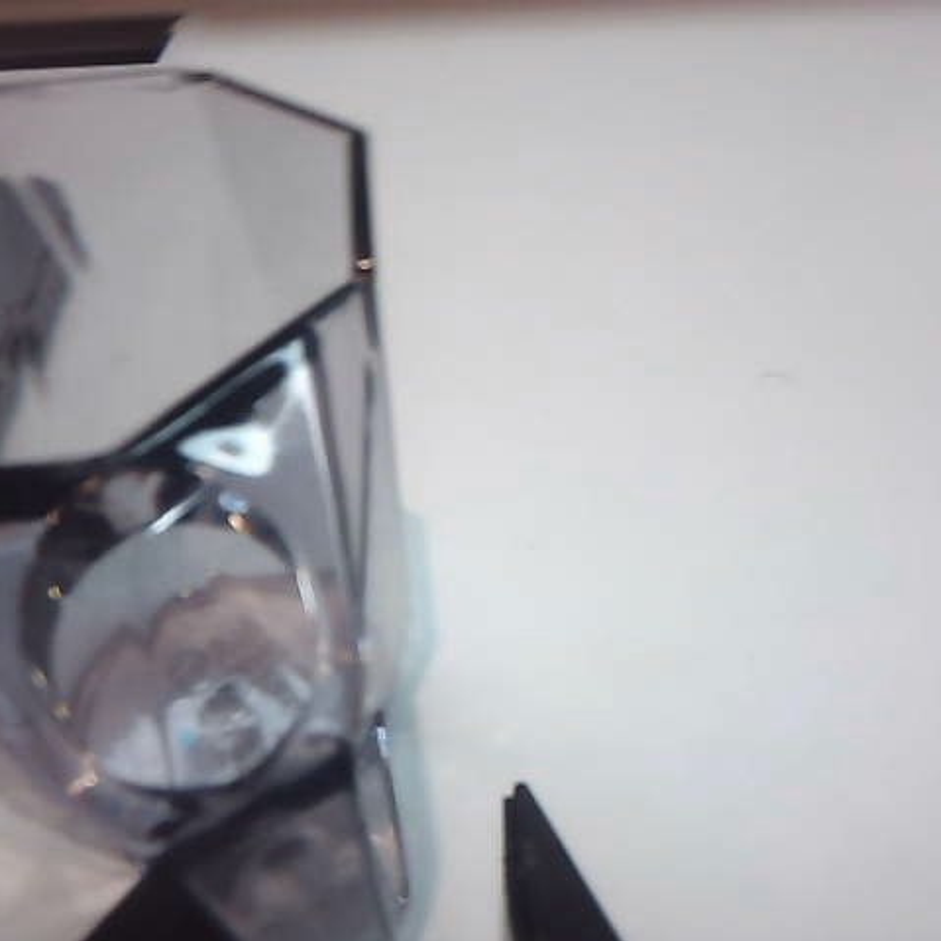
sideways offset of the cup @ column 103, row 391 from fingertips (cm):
8.8 to the left
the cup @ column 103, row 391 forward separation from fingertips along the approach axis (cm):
14.4
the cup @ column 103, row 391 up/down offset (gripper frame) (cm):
2.2 down
